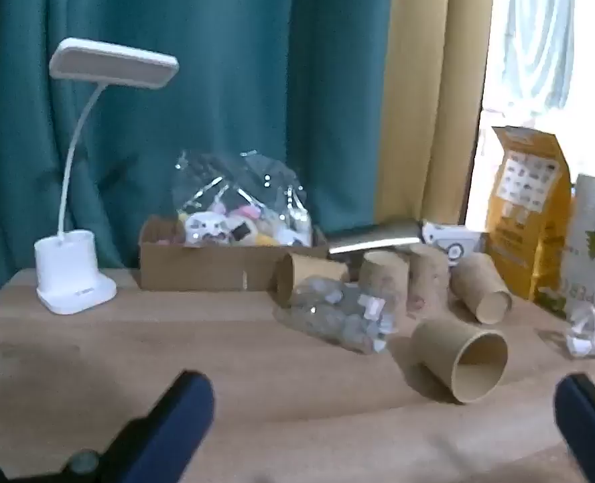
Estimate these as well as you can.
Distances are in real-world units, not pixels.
Work out how far the spot at (488, 367) is from the spot at (118, 212). Roughly is fine.
Answer: distance from the spot at (488, 367) to the spot at (118, 212) is roughly 55 centimetres
Work out how far the spot at (150, 110) is from the spot at (228, 111). Roughly is fine.
Answer: distance from the spot at (150, 110) to the spot at (228, 111) is roughly 12 centimetres
Work out how far the spot at (384, 21) is from the spot at (551, 243). Roughly is fine.
Answer: distance from the spot at (384, 21) to the spot at (551, 243) is roughly 41 centimetres
